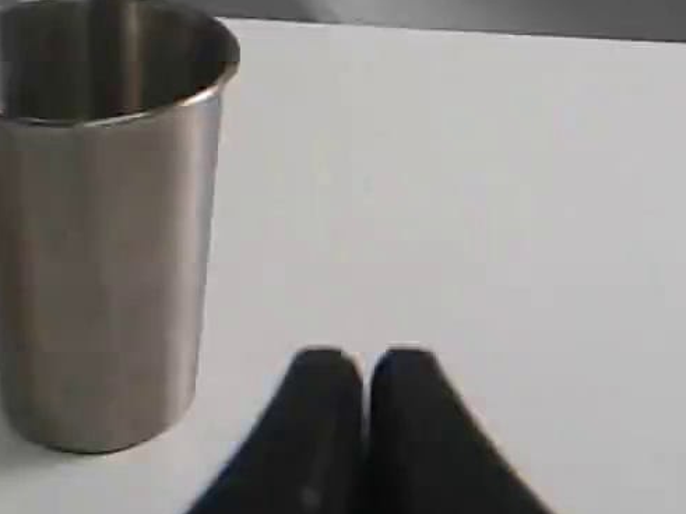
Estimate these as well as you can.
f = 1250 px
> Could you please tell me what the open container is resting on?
The container is resting on a white surface.
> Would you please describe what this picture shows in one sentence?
A shiny metal cup stands on a white surface at the left, with two dark gripper fingers close together at the bottom of the view.
> Who's closer to the camera, the steel cup at (81,222) or the surface at (397,306)?
the steel cup at (81,222)
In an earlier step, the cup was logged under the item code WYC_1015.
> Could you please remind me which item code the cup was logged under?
The cup was logged under the item code WYC_1015.
> What depth would a depth sensor at the camera report for the surface at (604,165)?
~0.588 metres
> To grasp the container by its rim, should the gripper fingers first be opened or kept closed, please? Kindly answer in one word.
Opened
